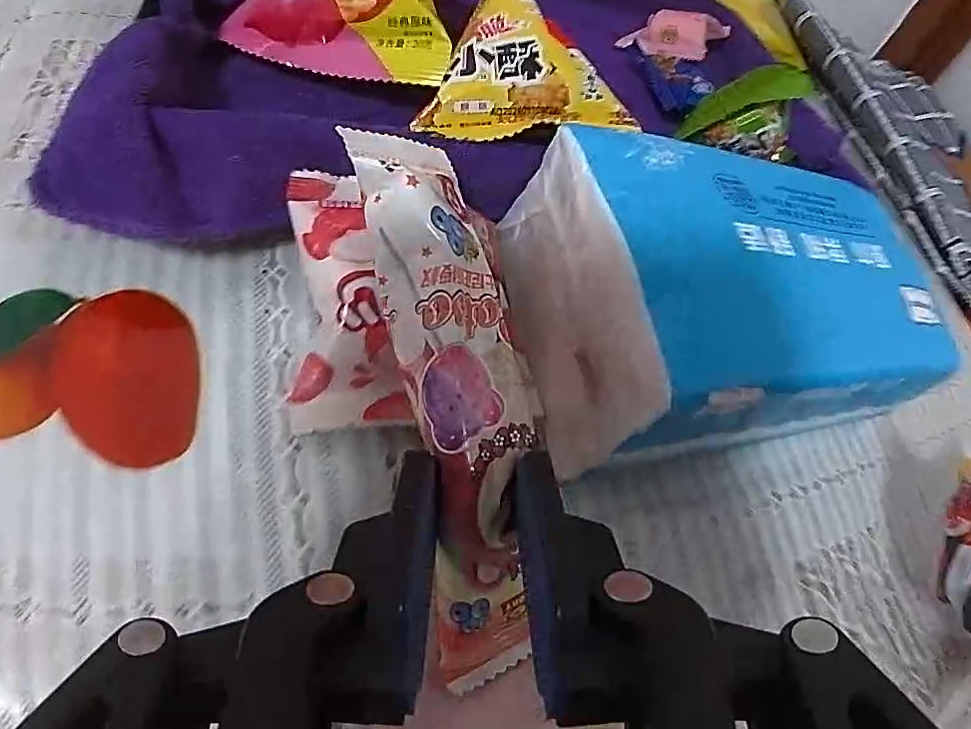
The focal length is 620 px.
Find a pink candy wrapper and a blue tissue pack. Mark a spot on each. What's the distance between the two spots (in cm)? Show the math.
Pink candy wrapper: at (442, 303), depth ≈ 12.2 cm
Blue tissue pack: at (697, 294), depth ≈ 13.6 cm
Offset across the image ≈ 5.8 cm
Depth offset = 13.6 - 12.2 = 1.4 cm
Total distance = √(offset across the image² + depth offset²) = √(5.8² + 1.4²) = 6.0 cm
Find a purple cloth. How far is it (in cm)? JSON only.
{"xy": [182, 136], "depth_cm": 14.5}
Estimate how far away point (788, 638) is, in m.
0.064
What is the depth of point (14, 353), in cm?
13.2
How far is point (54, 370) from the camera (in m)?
0.134
